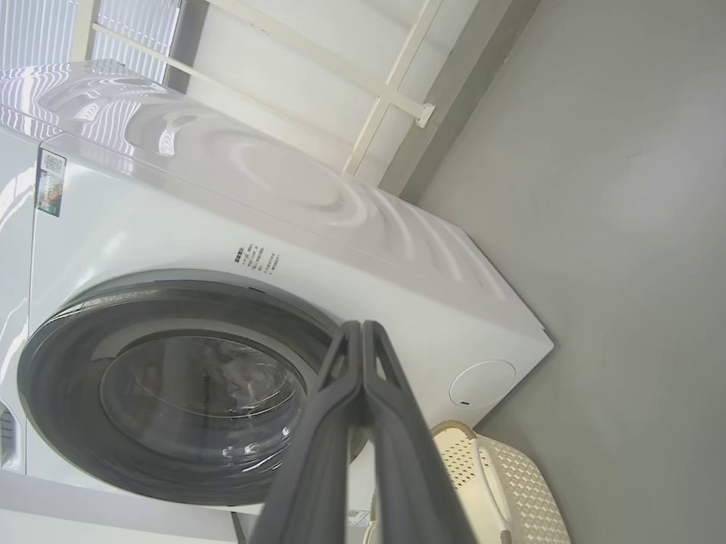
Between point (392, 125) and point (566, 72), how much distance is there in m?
0.602

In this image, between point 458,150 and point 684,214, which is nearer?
point 684,214

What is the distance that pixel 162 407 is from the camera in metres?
0.571

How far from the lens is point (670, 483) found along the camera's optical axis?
0.392 metres

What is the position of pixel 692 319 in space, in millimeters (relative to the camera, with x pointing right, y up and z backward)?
(396, -58, -444)

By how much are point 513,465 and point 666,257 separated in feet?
1.156

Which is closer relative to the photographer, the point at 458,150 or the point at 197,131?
the point at 197,131

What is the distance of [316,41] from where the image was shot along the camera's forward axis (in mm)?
1201

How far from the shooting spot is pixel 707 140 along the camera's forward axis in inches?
20.29

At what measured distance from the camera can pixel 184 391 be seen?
0.560m

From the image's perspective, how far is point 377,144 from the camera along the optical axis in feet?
4.517

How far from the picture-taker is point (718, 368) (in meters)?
0.401

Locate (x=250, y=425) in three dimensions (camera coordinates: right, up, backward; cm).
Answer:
(-19.8, -26.7, -62.0)

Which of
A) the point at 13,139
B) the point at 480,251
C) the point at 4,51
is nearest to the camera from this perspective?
the point at 13,139

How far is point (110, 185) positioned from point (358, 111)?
106.7 centimetres

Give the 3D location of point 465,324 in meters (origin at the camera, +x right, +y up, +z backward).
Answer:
(0.143, -0.075, -0.524)

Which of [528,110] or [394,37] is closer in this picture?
[528,110]

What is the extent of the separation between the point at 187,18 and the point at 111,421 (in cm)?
123.7

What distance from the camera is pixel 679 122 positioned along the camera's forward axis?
1.858 ft

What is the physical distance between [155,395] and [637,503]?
66.2 cm

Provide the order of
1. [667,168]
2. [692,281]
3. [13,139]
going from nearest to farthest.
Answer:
[13,139] → [692,281] → [667,168]

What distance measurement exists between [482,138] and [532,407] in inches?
30.29

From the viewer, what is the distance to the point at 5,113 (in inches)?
13.84
